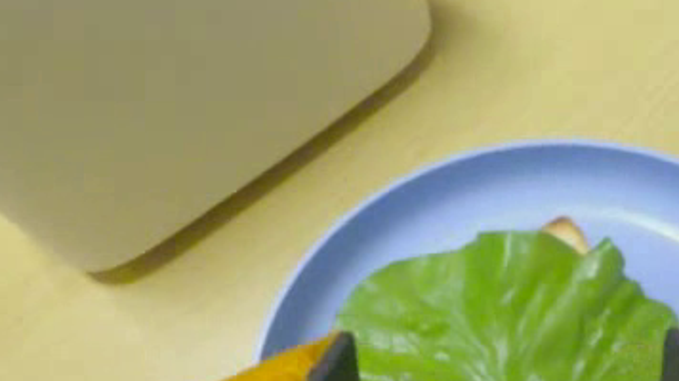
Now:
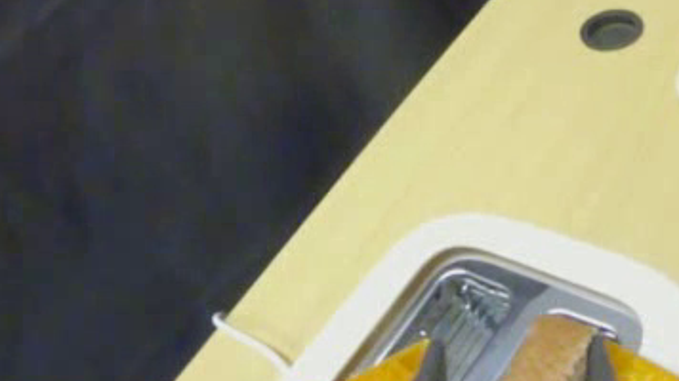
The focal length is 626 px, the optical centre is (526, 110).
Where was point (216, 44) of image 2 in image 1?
out of view
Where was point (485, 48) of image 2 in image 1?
out of view
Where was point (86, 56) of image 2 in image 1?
out of view
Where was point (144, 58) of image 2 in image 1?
out of view
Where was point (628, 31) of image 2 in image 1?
out of view
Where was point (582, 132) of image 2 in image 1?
out of view
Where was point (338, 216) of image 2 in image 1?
out of view
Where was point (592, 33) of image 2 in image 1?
out of view
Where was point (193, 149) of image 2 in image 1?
out of view
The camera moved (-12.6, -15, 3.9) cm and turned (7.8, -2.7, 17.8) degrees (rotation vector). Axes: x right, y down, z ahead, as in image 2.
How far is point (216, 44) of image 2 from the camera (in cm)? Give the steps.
Same point in image 1: out of view, so can't triangulate
Estimated depth ~ 56.1 cm
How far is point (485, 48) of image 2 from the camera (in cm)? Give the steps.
Same point in image 1: out of view, so can't triangulate
Estimated depth ~ 54.6 cm
